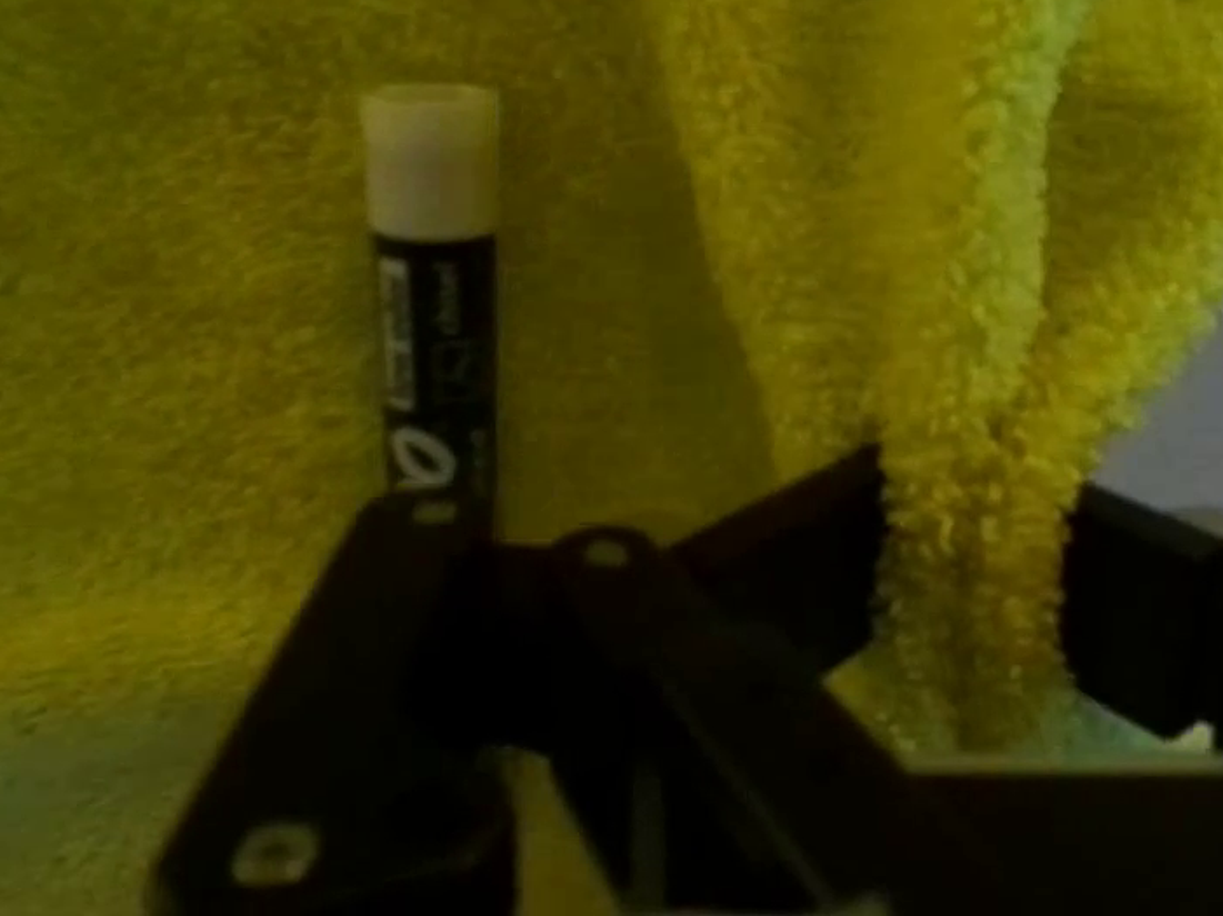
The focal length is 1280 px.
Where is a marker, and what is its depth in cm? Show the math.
Pixel: (426, 119)
Edges: (381, 301), (494, 301)
Apparent size = 494 - 381 = 113 px
True size ≈ 1.5 cm
Depth = focal length · true size / apparent size = 1280 · 1.5 / 113 = 17.0 cm
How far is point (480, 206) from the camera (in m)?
0.173
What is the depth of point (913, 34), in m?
0.149
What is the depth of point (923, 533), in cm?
14.0
